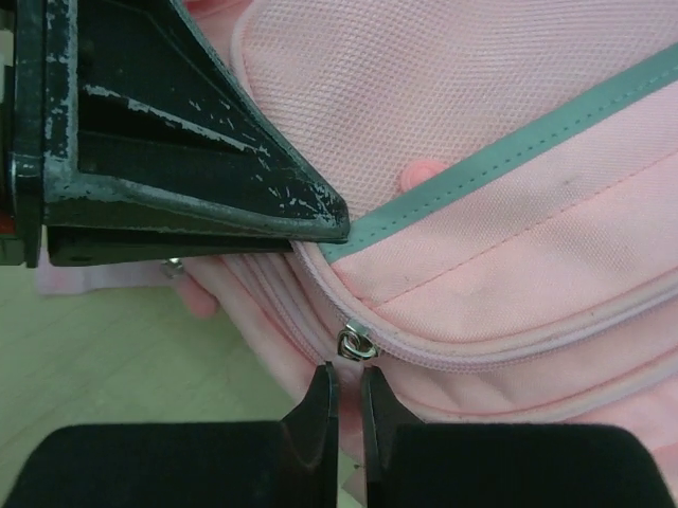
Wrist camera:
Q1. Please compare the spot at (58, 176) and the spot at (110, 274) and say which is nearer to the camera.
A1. the spot at (58, 176)

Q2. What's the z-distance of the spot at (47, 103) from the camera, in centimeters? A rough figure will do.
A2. 9 cm

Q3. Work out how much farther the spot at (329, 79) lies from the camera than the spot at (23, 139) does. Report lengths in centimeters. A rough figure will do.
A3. 6 cm

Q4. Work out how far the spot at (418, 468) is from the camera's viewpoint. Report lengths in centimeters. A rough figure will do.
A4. 3 cm

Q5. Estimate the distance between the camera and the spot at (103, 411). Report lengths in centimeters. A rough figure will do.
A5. 24 cm

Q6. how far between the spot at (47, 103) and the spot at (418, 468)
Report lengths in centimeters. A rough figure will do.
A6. 9 cm

